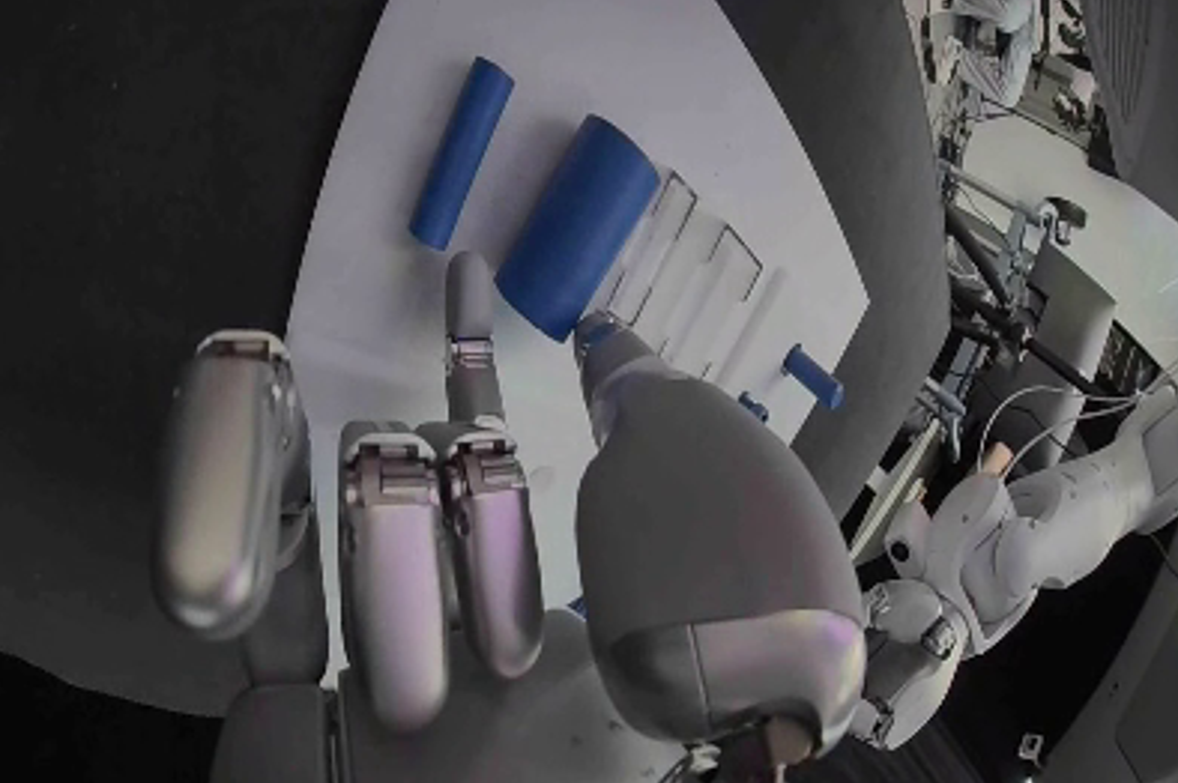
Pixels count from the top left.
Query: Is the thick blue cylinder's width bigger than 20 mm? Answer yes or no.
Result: yes
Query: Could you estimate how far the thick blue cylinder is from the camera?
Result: I'd estimate 128 mm.
